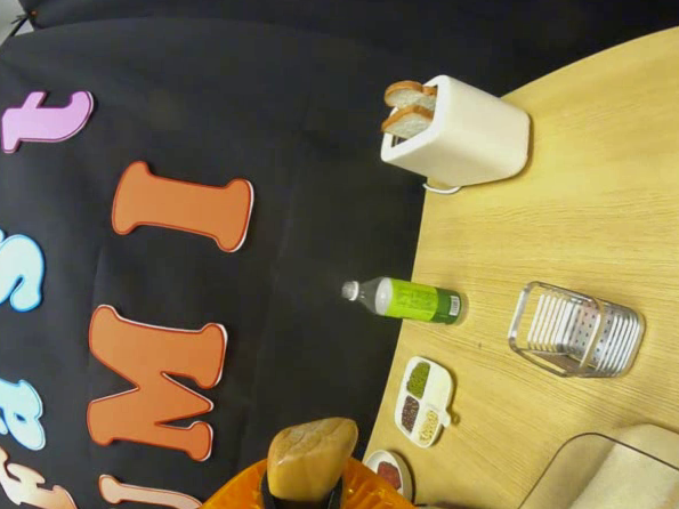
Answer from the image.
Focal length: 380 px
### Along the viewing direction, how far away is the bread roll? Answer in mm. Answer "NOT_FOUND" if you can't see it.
About 99 millimeters.

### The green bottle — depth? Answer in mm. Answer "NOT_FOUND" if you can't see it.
About 545 millimeters.

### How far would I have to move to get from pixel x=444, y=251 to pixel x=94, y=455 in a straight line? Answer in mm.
About 967 millimeters.

